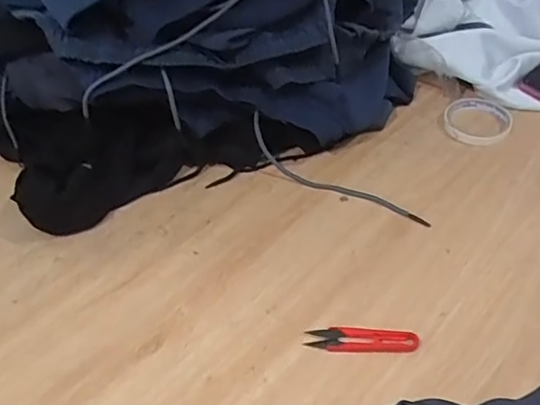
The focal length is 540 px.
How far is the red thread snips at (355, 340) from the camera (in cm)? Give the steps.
Edges: (305, 341), (420, 341)
Physical span ≈ 10.5 cm
Apparent span = 420 - 305 = 115 px
Distance = focal length × physical span / apparent span = 540 × 10.5 / 115 = 49.3 cm
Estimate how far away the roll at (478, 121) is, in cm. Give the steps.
Edges: (443, 120), (512, 120)
Physical span ≈ 9.3 cm
Apparent span = 512 - 443 = 69 px
Distance = focal length × physical span / apparent span = 540 × 9.3 / 69 = 72.8 cm
